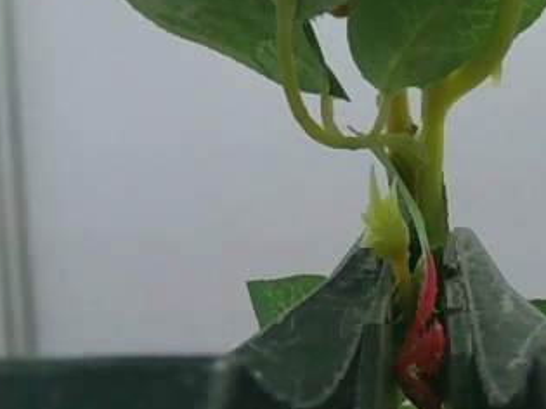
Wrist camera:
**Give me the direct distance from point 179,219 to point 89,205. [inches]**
4.4 in

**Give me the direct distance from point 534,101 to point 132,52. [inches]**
17.7 in

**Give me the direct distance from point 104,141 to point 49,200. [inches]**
4.0 in

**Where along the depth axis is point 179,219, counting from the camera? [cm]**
89.8 cm

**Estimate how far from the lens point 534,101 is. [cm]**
73.9 cm

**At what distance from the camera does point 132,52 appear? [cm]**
88.0 cm

